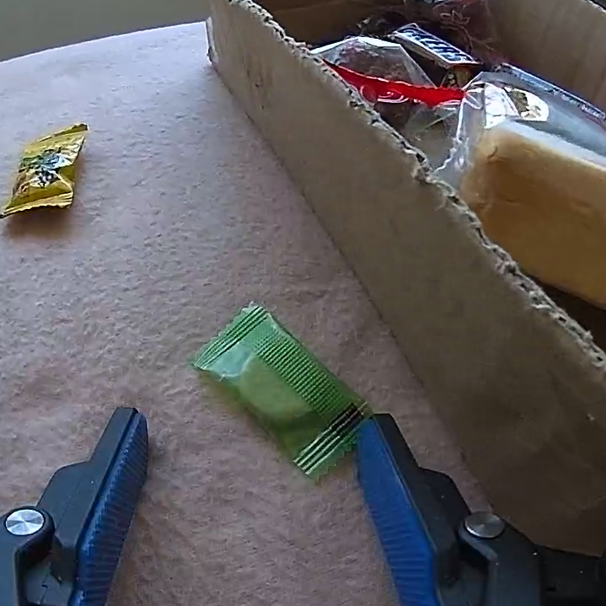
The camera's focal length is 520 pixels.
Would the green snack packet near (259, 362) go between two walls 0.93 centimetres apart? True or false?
False

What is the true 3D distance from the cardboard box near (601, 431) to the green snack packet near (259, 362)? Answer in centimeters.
About 8.6 centimetres

